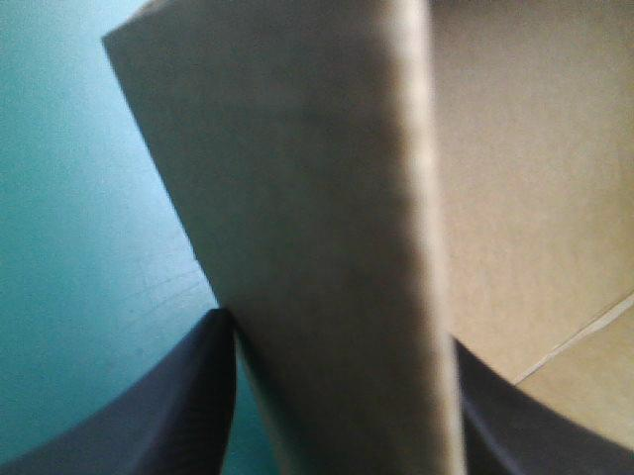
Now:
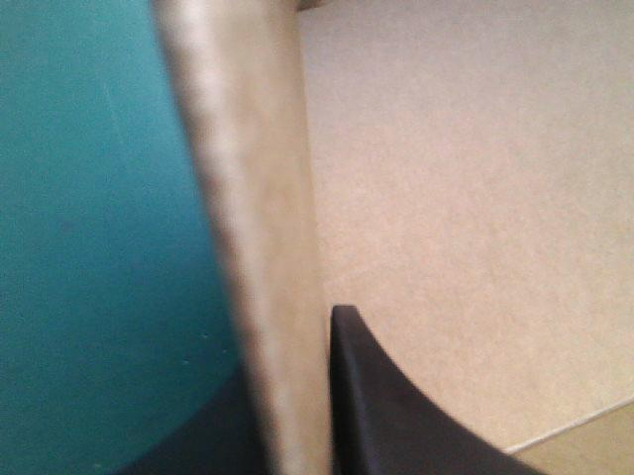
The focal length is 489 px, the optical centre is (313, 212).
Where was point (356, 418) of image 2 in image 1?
on the gripper
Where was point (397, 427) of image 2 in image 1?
on the gripper
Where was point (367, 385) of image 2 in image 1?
on the gripper
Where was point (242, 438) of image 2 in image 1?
on the gripper
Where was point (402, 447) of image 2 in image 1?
on the gripper
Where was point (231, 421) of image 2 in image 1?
on the gripper
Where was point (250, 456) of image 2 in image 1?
on the gripper
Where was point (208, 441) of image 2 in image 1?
on the gripper
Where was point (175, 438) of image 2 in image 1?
on the gripper
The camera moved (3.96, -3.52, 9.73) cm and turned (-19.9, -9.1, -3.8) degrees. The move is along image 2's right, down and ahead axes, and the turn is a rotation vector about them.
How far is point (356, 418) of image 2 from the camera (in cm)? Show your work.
Match in image 1: it moves with the camera, so can't triangulate
Depth by eye: about 7.2 cm
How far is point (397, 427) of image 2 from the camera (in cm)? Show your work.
Match in image 1: it moves with the camera, so can't triangulate
Depth by eye: about 6.9 cm
